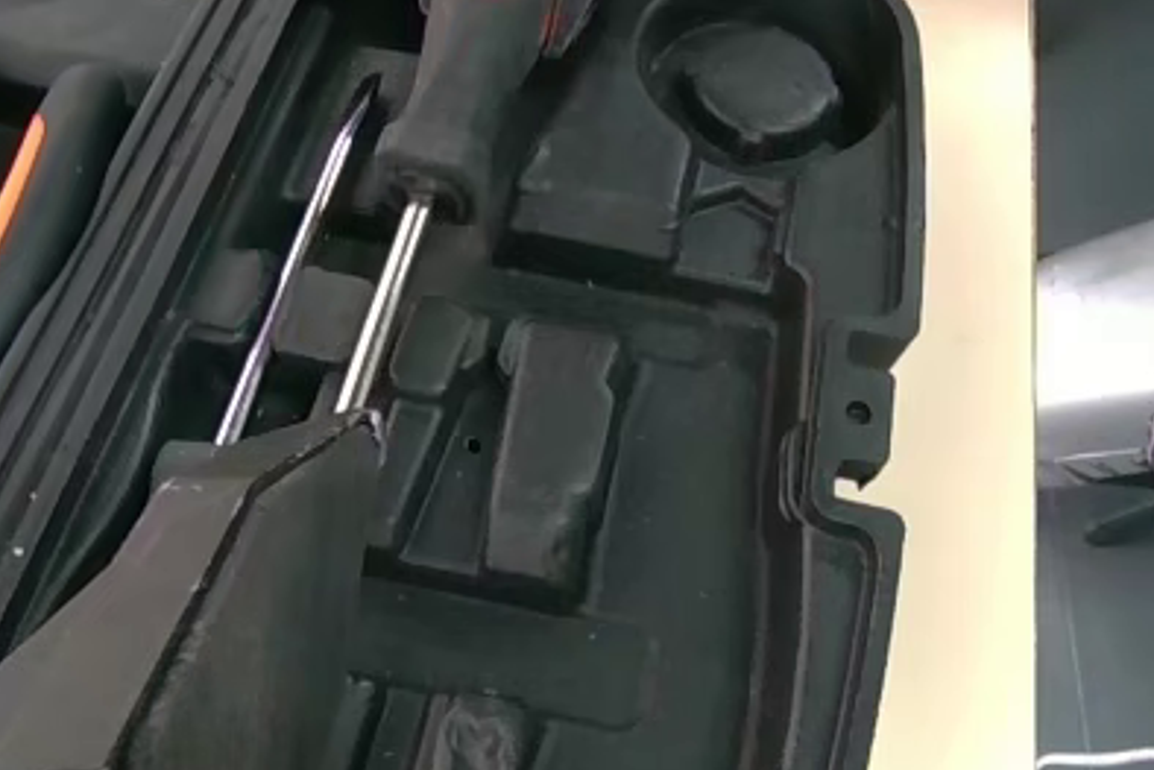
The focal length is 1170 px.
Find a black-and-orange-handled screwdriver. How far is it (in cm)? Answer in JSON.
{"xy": [493, 1], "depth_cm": 23.4}
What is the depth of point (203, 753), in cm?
6.6
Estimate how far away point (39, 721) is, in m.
0.06
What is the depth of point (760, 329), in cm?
24.0
